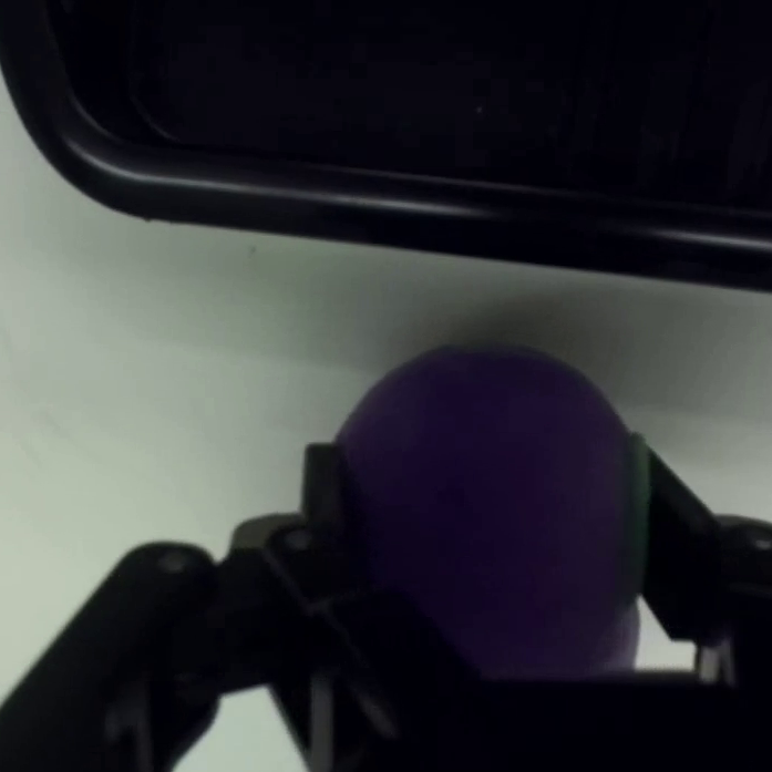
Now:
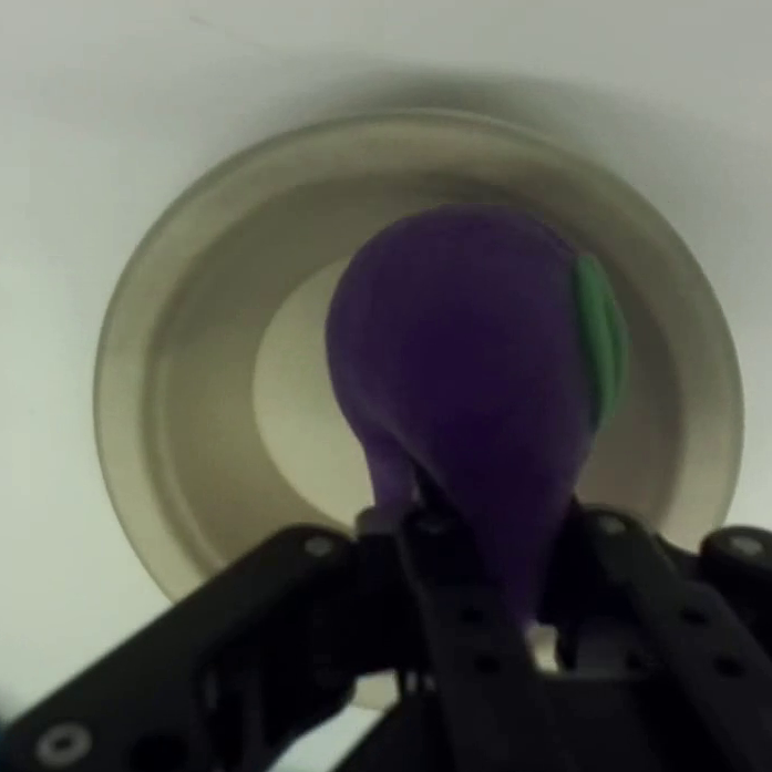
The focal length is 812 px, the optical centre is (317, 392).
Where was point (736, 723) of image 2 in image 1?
on the gripper
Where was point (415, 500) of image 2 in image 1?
on the gripper
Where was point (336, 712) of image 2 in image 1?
on the gripper
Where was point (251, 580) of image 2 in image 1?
on the gripper
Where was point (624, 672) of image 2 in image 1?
on the gripper
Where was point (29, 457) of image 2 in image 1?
out of view
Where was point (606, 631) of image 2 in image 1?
on the gripper
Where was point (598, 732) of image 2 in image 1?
on the gripper
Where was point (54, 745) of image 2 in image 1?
on the gripper
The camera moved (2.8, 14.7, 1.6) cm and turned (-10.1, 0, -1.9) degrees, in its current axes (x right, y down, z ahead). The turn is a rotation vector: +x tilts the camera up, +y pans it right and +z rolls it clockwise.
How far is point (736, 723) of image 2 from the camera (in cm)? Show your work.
In image 1: it moves with the camera, so can't triangulate
Estimated depth ≈ 7.8 cm
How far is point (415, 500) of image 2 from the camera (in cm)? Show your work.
In image 1: it moves with the camera, so can't triangulate
Estimated depth ≈ 14.5 cm
